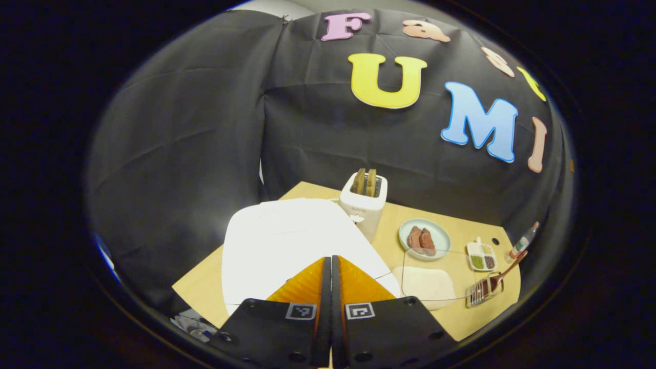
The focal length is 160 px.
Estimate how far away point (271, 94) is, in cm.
73.9
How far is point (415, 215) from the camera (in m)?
0.658
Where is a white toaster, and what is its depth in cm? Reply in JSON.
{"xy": [363, 206], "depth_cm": 43.4}
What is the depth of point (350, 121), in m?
0.662
